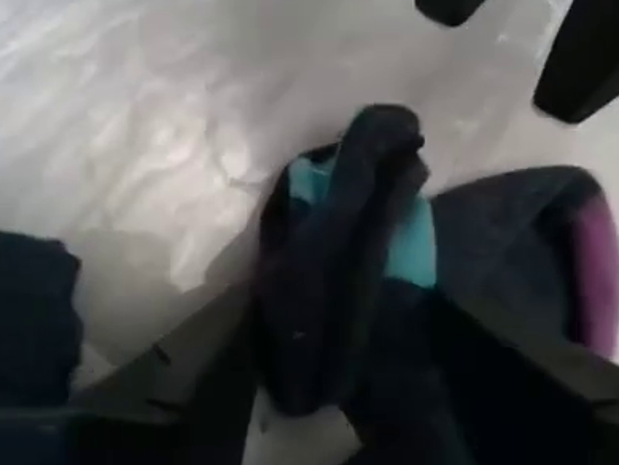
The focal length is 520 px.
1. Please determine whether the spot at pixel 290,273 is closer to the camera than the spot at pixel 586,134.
Yes
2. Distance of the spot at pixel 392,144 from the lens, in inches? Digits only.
4.0
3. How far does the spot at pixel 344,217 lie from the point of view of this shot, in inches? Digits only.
3.8
